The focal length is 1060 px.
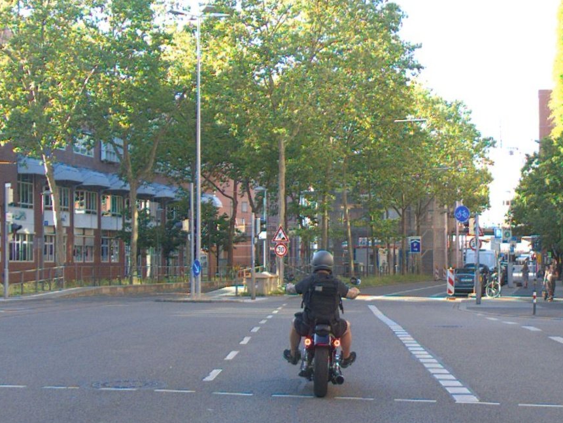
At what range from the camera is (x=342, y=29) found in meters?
51.4

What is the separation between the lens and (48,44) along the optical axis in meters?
51.0

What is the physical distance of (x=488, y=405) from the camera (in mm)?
11113

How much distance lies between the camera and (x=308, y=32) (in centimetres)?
5334

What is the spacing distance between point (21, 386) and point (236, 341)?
275 inches

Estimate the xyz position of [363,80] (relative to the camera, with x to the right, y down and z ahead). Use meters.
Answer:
(3.94, -5.98, 50.95)

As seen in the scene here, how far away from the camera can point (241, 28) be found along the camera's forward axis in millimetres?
55641

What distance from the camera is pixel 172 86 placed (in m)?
62.8

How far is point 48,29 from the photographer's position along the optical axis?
50.0 metres

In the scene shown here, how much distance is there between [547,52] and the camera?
2919 inches

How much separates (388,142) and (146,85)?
94.7ft

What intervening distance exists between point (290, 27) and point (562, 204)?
15404mm

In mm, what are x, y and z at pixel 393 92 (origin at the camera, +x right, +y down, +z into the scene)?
(6128, -6140, 57303)

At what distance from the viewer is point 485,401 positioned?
11.4 m

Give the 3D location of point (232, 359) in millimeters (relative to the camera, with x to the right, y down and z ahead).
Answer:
(-742, 2151, 16123)
